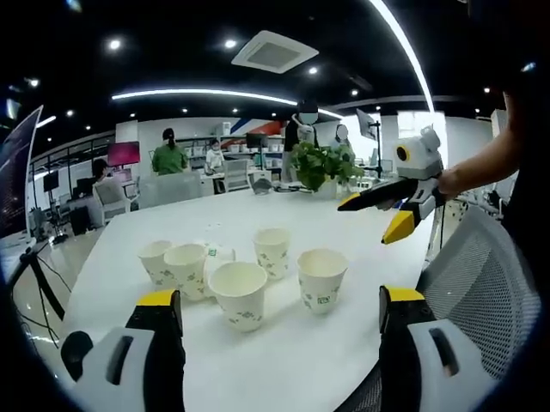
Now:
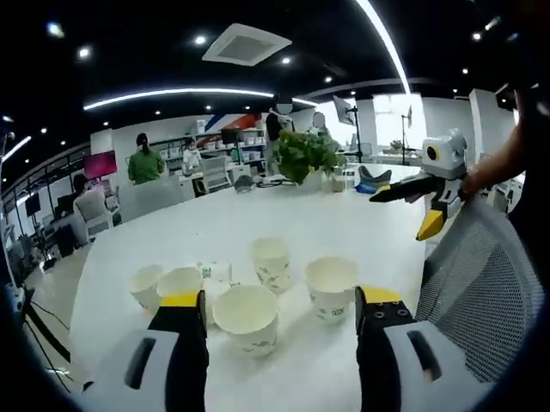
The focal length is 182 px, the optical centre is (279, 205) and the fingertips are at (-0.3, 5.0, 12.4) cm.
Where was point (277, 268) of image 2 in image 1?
[275, 255]
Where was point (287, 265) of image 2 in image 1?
[285, 254]
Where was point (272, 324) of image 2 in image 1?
[258, 294]
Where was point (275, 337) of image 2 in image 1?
[260, 313]
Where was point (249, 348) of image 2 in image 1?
[234, 318]
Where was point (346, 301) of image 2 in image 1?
[331, 289]
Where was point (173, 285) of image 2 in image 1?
[179, 256]
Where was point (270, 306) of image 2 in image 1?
[259, 278]
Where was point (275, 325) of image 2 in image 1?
[261, 299]
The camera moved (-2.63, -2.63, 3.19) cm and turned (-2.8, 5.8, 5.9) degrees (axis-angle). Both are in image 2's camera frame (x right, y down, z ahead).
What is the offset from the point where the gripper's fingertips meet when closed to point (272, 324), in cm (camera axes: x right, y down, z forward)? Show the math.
Same point in image 1: (258, 294)
Lens distortion: too large to triangulate
Estimated depth ≈ 15.7 cm
Right of the camera ≈ -0.6 cm
Down from the camera ≈ 12.0 cm
From the fingertips = (right, down, depth) - fingertips = (-0.6, 12.0, 15.7) - (-0.3, 5.0, 12.4) = (-0.3, 7.0, 3.3) cm
Between the fingers? no
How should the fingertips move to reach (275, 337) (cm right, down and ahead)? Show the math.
Same point in image 1: (260, 313)
Lens distortion: too large to triangulate
Estimated depth ≈ 17.8 cm
Right of the camera ≈ -0.4 cm
Down from the camera ≈ 16.0 cm
From the fingertips = (right, down, depth) - fingertips = (-0.4, 16.0, 17.8) - (-0.3, 5.0, 12.4) = (-0.1, 11.0, 5.4) cm
Between the fingers? no
